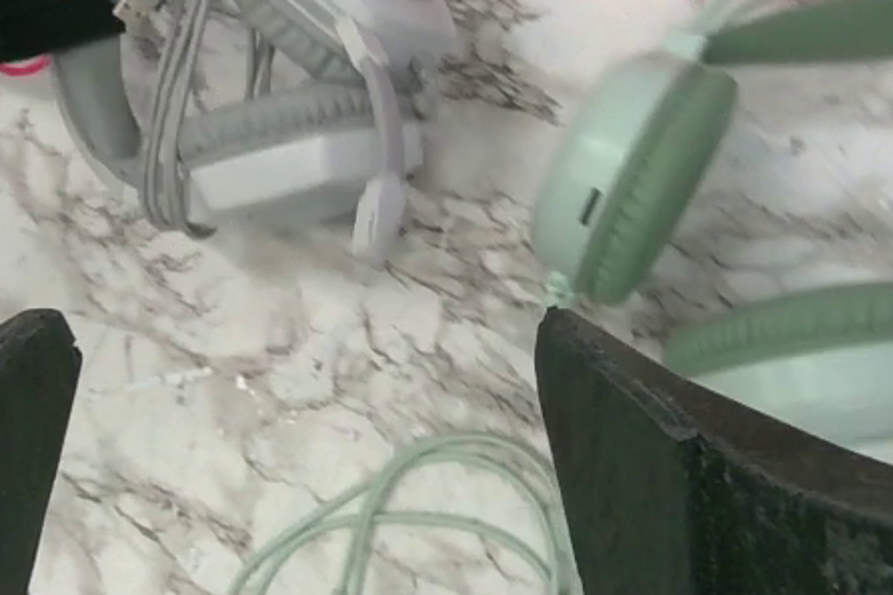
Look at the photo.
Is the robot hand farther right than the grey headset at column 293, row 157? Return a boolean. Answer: True
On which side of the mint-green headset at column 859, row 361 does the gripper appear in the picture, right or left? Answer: Left
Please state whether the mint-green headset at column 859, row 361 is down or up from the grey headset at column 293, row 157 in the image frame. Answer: Down
